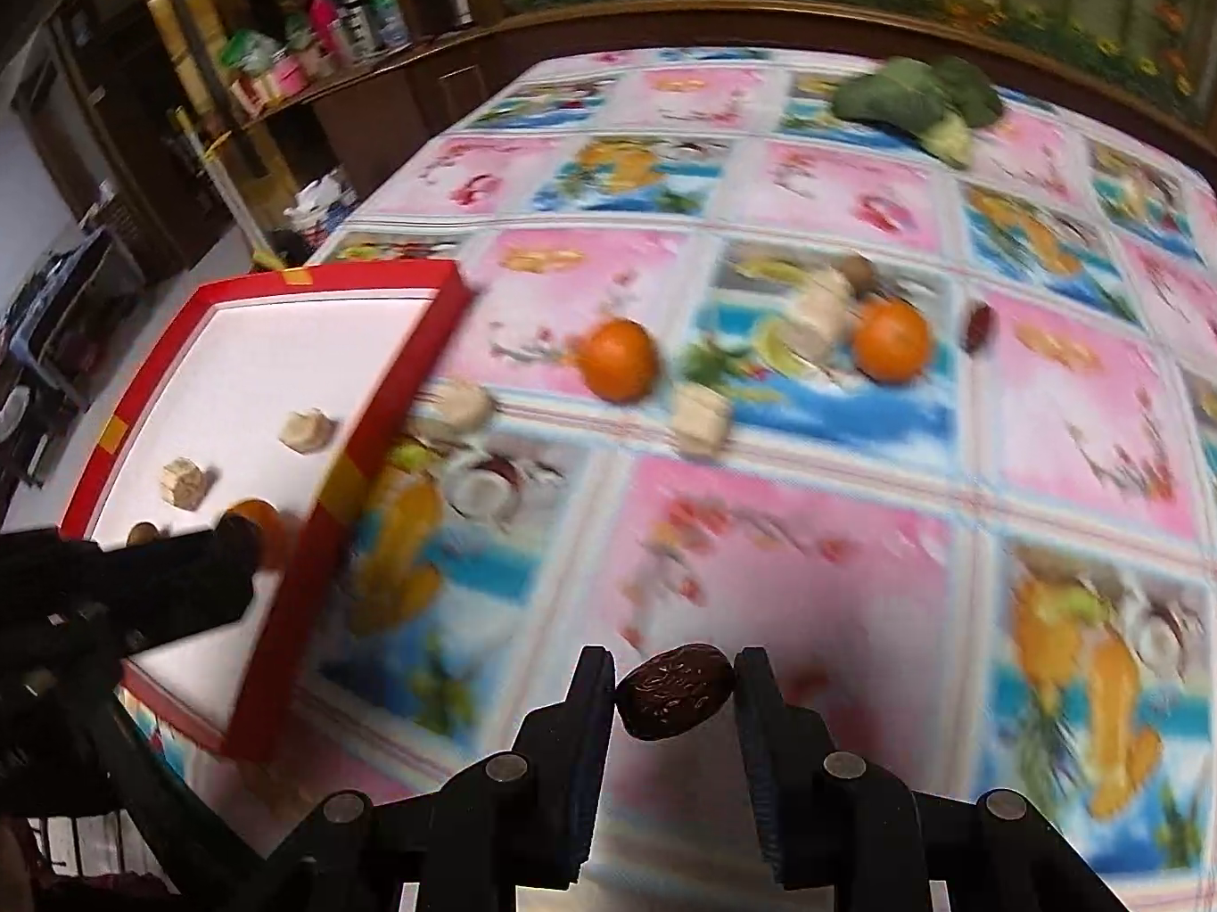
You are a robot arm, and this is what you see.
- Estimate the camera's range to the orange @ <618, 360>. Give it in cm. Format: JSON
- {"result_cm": 20.7}
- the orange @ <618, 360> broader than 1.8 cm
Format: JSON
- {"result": true}
